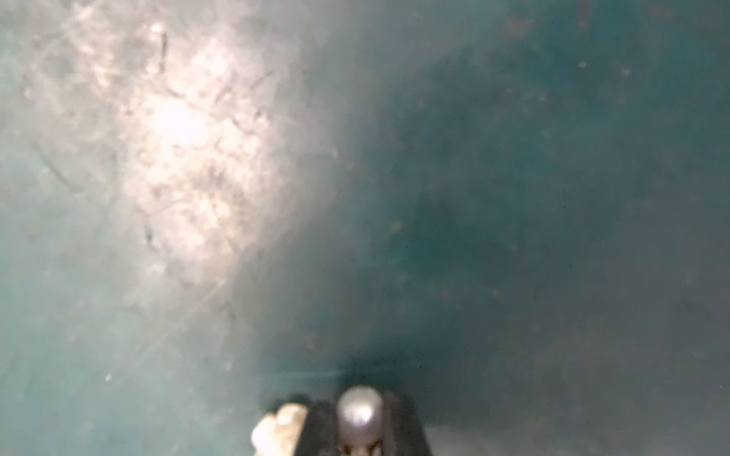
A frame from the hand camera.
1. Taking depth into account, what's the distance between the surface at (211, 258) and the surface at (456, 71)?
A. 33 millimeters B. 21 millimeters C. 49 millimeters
C
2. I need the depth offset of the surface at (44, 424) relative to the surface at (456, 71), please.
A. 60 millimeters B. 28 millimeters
B
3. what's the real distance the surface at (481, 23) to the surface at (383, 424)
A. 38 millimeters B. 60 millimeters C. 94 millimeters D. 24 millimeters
B
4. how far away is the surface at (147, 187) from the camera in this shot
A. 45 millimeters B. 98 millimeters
B
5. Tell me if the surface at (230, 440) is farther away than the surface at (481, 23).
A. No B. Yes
B
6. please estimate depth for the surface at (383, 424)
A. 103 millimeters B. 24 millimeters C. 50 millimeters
A
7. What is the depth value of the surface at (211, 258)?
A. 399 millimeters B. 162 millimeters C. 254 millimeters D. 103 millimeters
D
